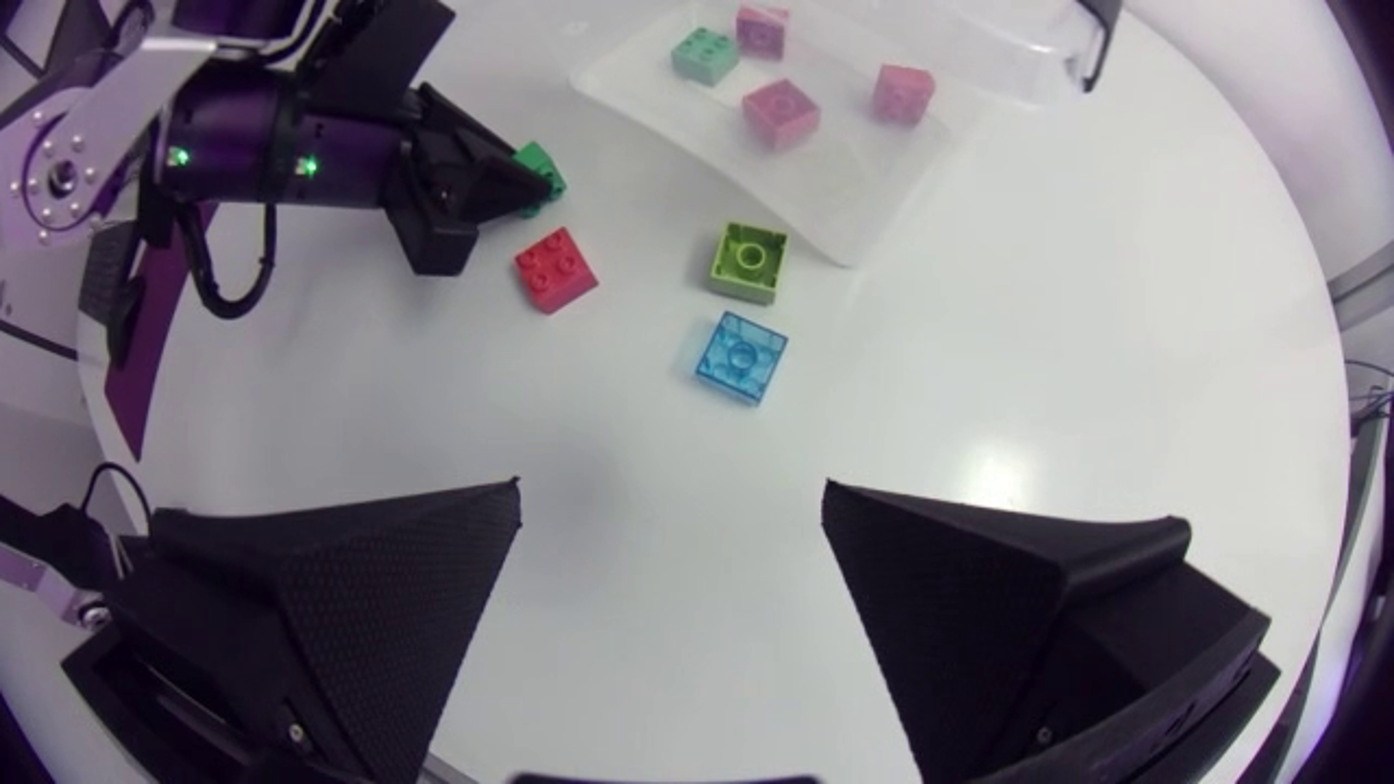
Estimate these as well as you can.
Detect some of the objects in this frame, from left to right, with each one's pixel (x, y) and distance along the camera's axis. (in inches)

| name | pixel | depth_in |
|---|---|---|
| lime green toy brick | [534, 157] | 9.7 |
| pink toy brick | [554, 273] | 9.5 |
| translucent blue toy brick | [741, 358] | 8.7 |
| lime green toy brick | [748, 262] | 9.4 |
| pink toy brick | [761, 31] | 10.3 |
| pink toy brick | [783, 116] | 9.6 |
| clear plastic container | [841, 188] | 10.0 |
| pink toy brick | [902, 94] | 9.2 |

